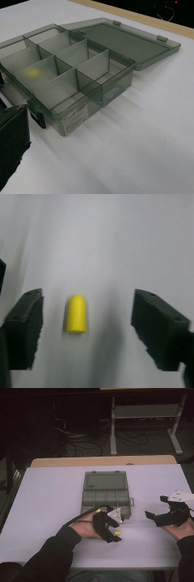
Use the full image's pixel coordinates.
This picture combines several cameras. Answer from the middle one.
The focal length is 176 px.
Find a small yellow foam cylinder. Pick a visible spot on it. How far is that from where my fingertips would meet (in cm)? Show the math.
Where the fingertips would meet: pixel (87, 302), depth ≈ 11.4 cm
Small yellow foam cylinder: pixel (76, 313), depth ≈ 10.8 cm
Forward = object depth - fingertip depth = 10.8 - 11.4 = -0.6 cm
Right of the fingertips ≈ -0.7 cm
Down from the fingertips ≈ 0.7 cm
Distance = √(forward² + right² + down²) = √((-0.6)² + (-0.7)² + 0.7²) = 1.2 cm
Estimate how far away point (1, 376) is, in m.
0.046
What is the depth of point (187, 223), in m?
0.144
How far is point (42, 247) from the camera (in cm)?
13.3
